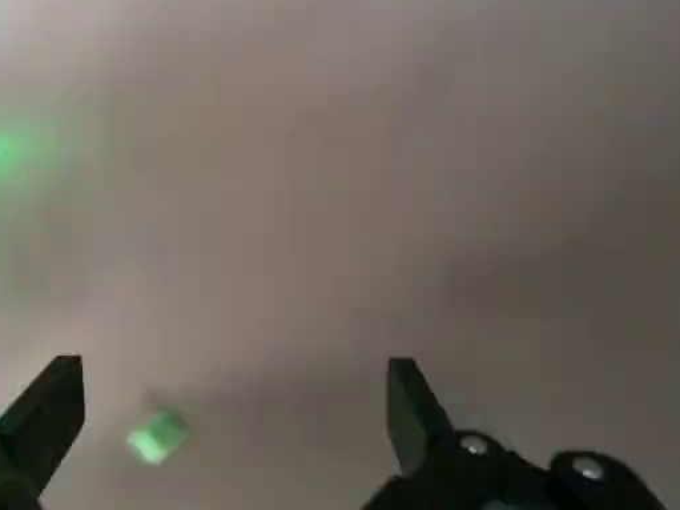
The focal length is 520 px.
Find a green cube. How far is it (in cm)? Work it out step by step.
Position in the image: (159, 437)
Opposite edges: (146, 422), (171, 453)
Size in pixels = sqrt((171 - 146)**2 + (453 - 422)**2) = 40 px
True size ~ 2.6 cm
Distance from the camera = focal length * true size / size in pixels = 520 * 2.6 / 40 = 33.8 cm
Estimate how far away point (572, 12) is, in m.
0.147
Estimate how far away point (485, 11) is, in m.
0.159
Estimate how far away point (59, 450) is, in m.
0.124
